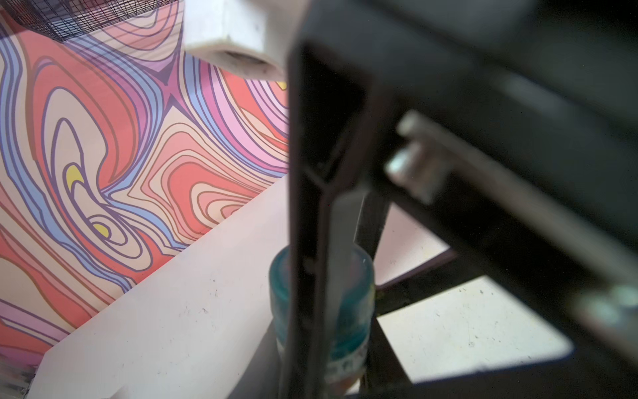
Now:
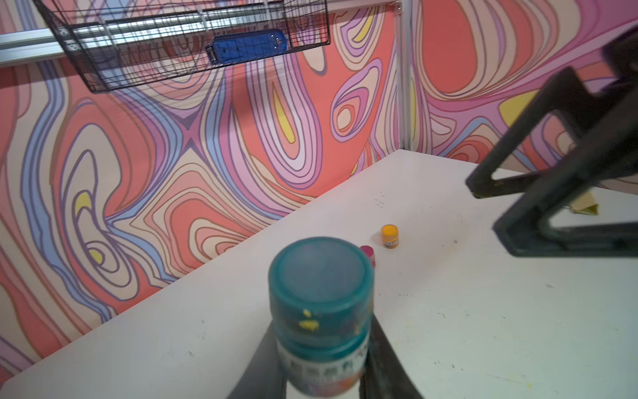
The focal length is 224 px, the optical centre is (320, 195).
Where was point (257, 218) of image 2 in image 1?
[259, 178]
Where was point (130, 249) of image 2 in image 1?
[134, 220]
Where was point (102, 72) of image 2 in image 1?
[51, 22]
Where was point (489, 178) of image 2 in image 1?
moved
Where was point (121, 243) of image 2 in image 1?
[123, 215]
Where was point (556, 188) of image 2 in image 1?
moved
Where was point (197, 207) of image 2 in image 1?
[194, 171]
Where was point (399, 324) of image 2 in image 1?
[417, 257]
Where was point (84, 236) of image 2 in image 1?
[84, 211]
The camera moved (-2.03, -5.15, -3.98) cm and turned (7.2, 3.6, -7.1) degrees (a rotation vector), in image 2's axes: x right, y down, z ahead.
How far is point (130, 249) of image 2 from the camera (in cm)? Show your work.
In image 1: (134, 220)
Lens distortion: small
Without the rotation = (134, 220) rotated by (-7.2, -3.6, 7.1) degrees = (102, 225)
Parallax in x = 102 - 130 = -28 px
Pixels from centre = 102 - 320 = -218 px
Depth = (focal length * move right - pixels from centre * move ahead) / parallax = (224 * (-2.03) - (-218) * (-3.98)) / (-28) = (-454.72 - 867.64) / (-28) = -1322.36 / (-28) = 47.2 cm
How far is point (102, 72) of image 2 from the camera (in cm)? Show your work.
In image 1: (51, 22)
Lens distortion: small, but non-square pixels can throw off triangulation
Estimated depth ≈ 37.6 cm
